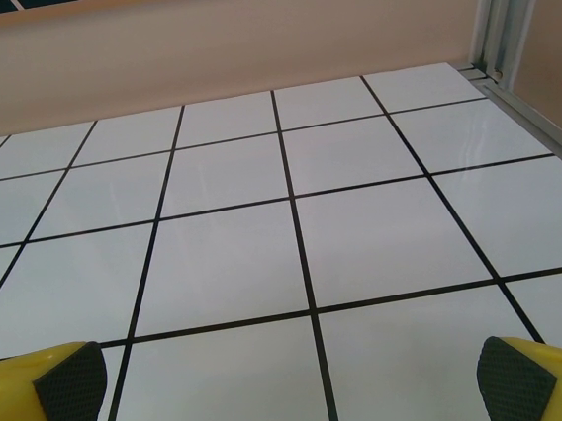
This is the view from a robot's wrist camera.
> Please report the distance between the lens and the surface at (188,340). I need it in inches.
About 8.0 inches from the camera.
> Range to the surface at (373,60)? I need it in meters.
Close to 0.462 meters.
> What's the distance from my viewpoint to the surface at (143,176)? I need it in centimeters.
I'd estimate 33.4 centimeters.
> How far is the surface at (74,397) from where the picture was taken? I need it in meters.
Somewhere near 0.081 meters.
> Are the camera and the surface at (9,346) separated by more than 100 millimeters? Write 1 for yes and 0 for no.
1
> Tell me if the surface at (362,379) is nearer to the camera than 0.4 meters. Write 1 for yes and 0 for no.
1
